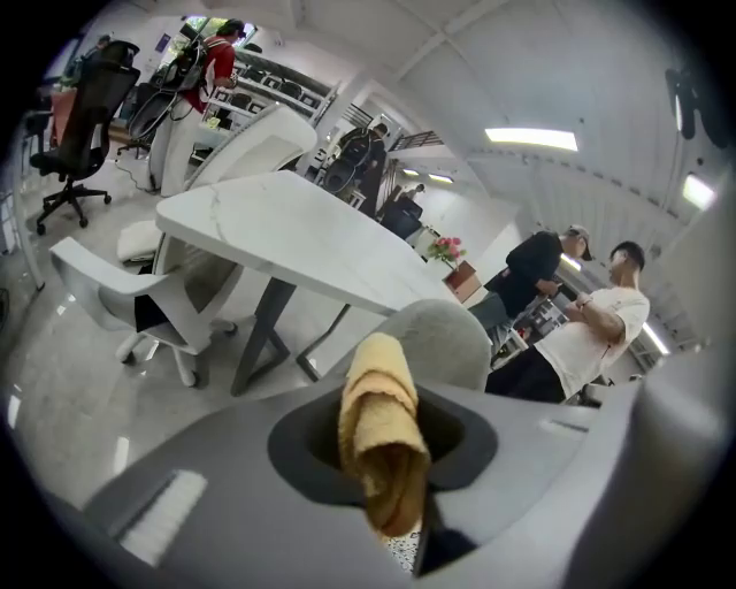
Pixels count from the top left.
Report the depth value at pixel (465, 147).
2599 mm.
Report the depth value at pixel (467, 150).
2623 mm.
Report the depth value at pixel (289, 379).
750 mm.
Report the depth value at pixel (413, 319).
199 mm.
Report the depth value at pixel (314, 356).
934 mm.
